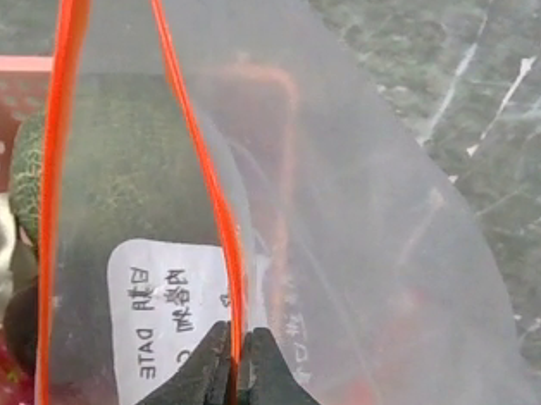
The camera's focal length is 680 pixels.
[request] If I'm looking through this camera, how far away is the point at (386, 56) in cm?
[reply] about 50.6 cm
[request] What's the camera depth reading for the point at (460, 40) in cm?
[reply] about 50.9 cm
[request] Does the point at (0, 93) appear deeper in the image than the point at (519, 52)? (yes/no)
[reply] no
[request] The point at (14, 171) and the point at (459, 76): which one is nearer to the camera?
[reply] the point at (14, 171)
[request] Let me check the distance from the point at (459, 76) to the point at (472, 33). I need it in cm.
[reply] about 4.1 cm
